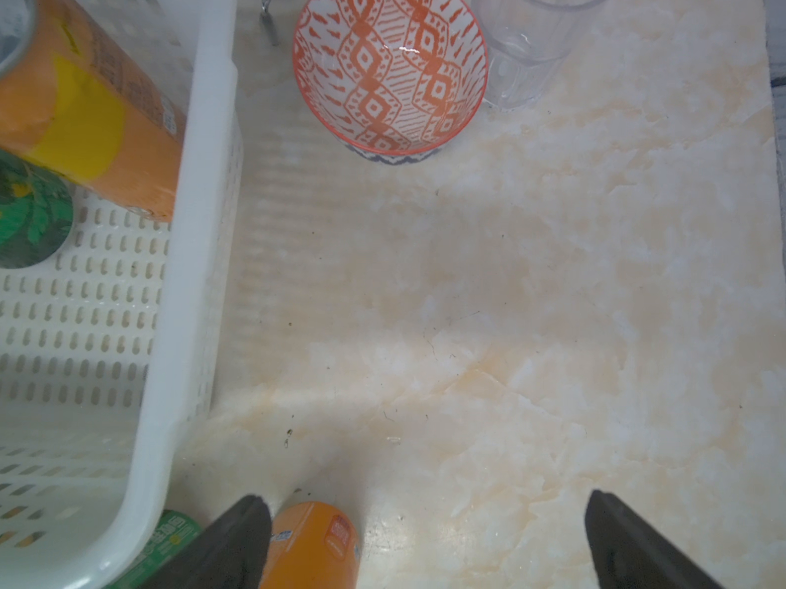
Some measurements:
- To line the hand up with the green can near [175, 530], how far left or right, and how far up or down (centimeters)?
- Left 15.0 cm / down 10.8 cm
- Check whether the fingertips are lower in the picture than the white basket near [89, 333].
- Yes
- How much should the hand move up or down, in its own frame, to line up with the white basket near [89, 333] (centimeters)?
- Down 2.2 cm
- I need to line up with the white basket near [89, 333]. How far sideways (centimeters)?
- Left 22.1 cm
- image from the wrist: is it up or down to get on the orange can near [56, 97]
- Up
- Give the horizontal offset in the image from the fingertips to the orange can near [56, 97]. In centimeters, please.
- Left 14.2 cm
